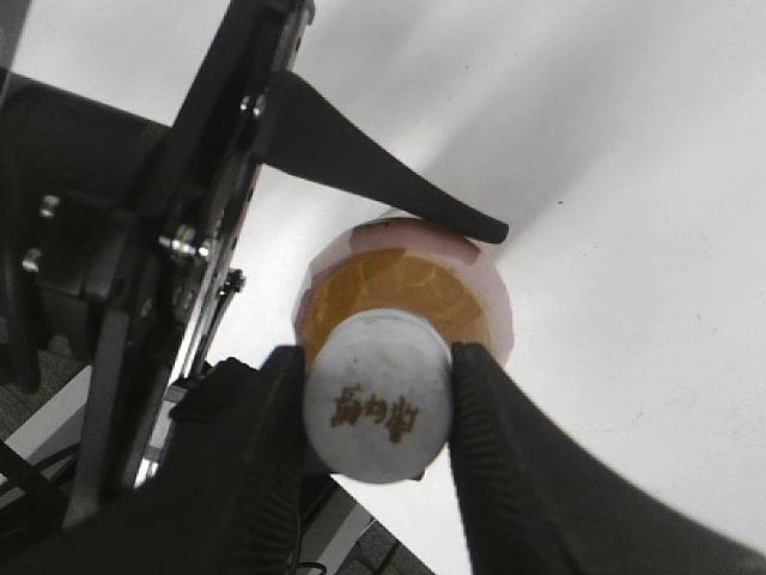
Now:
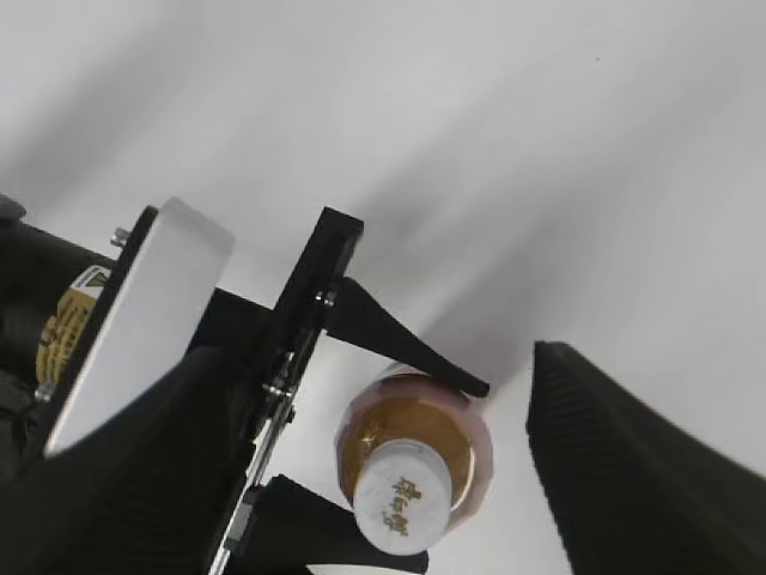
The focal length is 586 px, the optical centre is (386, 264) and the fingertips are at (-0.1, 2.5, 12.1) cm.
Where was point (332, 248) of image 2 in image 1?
[263, 33]
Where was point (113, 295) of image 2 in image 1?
out of view
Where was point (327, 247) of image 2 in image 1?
[254, 31]
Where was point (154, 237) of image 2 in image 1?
out of view
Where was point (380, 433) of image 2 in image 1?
[349, 300]
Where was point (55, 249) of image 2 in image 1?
out of view
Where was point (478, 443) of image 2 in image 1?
[492, 306]
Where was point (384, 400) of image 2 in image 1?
[355, 256]
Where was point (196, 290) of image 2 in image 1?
out of view
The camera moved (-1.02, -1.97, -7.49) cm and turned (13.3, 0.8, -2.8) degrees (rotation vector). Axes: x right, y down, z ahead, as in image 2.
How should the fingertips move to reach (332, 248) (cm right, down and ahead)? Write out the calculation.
Same point in image 1: (263, 33)
Lens distortion: small
Without the rotation = (263, 33) rotated by (-13.3, -0.8, 2.8) degrees = (270, 173)
Disparity in y = 173 − 248 = -75 px
Pixels from centre = 173 − 264 = -91 px
Depth = (focal length × move down − pixels from centre × move ahead) / disparity = (586 × (-1.97) − (-91) × (-7.49)) / (-75) = (-1154.42 − 681.59) / (-75) = -1836.01 / (-75) = 24.5 cm
Right of the camera = (x − centre x) × depth / focal length = (332 − 386) × 24.5 / 586 = -2.3 cm
Down from the camera = (y − centre y) × depth / focal length = (248 − 264) × 24.5 / 586 = -0.7 cm
From the fingertips = (right, down, depth) − fingertips = (-2.3, -0.7, 24.5) − (-0.1, 2.5, 12.1) = (-2.2, -3.2, 12.4) cm
If I closed now, would that point be between the fingertips? no
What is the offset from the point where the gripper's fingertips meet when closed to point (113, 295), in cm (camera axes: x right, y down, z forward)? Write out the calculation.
Same point in image 1: out of view, so can't triangulate
Depth by eye ≈ 15.3 cm
Right of the camera = (x − centre x) × depth / focal length = (113 − 386) × 15.3 / 586 = -7.1 cm
Down from the camera = (y − centre y) × depth / focal length = (295 − 264) × 15.3 / 586 = 0.8 cm
From the fingertips = (right, down, depth) − fingertips = (-7.1, 0.8, 15.3) − (-0.1, 2.5, 12.1) = (-7.0, -1.7, 3.2) cm
If I closed now, would that point be between the fingertips? no
